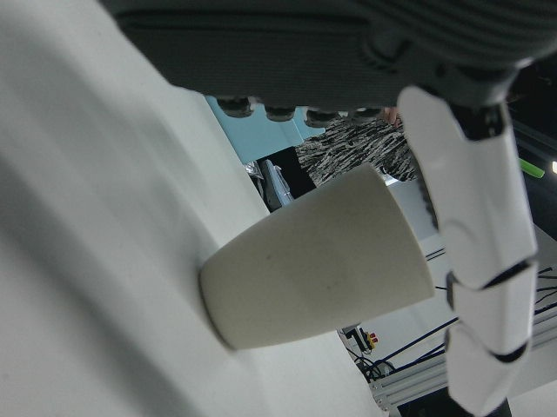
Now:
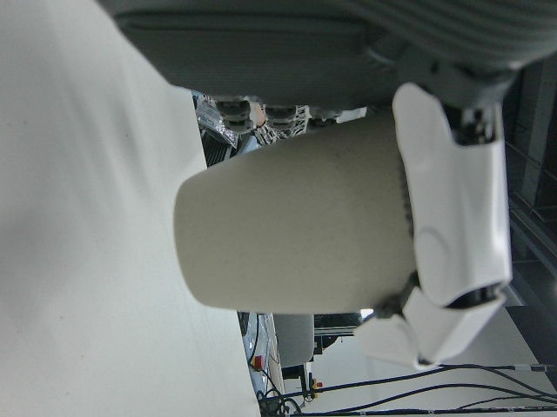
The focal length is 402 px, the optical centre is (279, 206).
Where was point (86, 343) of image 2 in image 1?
[307, 385]
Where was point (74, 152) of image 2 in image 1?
hidden
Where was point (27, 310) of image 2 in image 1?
[289, 381]
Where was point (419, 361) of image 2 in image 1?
on the gripper
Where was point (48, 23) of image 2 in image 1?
[210, 196]
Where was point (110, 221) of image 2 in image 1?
hidden
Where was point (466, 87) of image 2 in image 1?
on the gripper
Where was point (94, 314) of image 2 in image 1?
[300, 365]
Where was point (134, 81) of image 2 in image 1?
[234, 190]
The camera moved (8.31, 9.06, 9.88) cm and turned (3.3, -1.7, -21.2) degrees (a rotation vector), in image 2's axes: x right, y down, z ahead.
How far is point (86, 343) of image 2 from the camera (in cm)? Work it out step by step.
Same point in image 1: (307, 385)
Lens distortion: small
With the camera's turn undone = (307, 385) rotated by (-3.3, 1.7, 21.2) degrees = (247, 413)
Shift in x = 247 − 86 = 161 px
Pixels from centre = 247 − 279 = -32 px
Depth = (focal length × move right − pixels from centre × move ahead) / shift = (402 × 8.31 − (-32) × 9.88) / 161 = (3340.62 − (-316.16)) / 161 = 3656.78 / 161 = 22.7 cm
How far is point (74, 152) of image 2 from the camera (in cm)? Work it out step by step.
Same point in image 1: hidden, so can't triangulate
Depth by eye ≈ 22.9 cm
